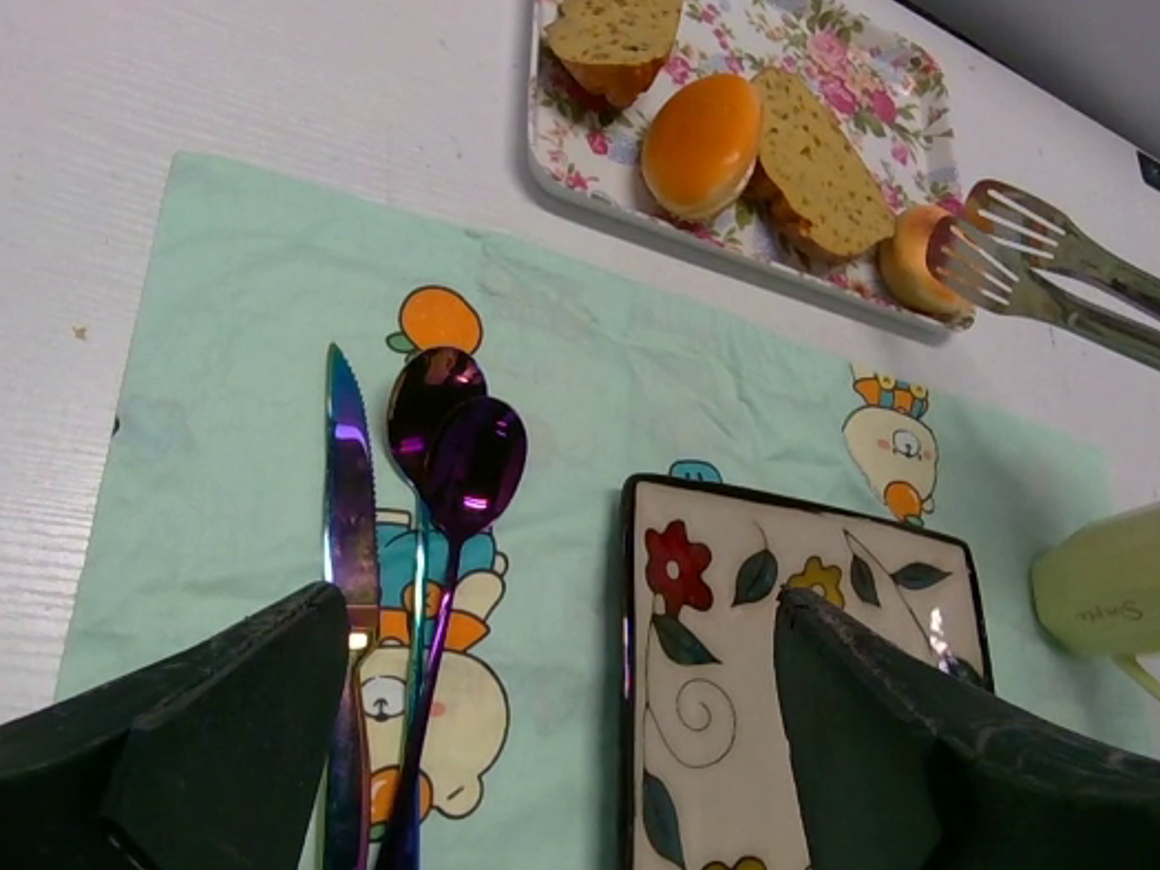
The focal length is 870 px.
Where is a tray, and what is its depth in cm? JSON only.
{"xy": [745, 23], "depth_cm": 50.7}
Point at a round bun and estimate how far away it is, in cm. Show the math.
Position in the image: (701, 140)
Opposite edges: (678, 214), (724, 74)
Apparent size = √((724 - 678)² + (214 - 74)²) = 147 px
Actual size ≈ 7.1 cm
Depth = focal length · actual size / apparent size = 870 · 7.1 / 147 = 42.0 cm
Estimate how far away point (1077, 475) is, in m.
0.550
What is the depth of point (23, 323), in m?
0.286
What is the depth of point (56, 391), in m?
0.285
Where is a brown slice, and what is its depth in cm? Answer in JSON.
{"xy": [823, 199], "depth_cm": 45.8}
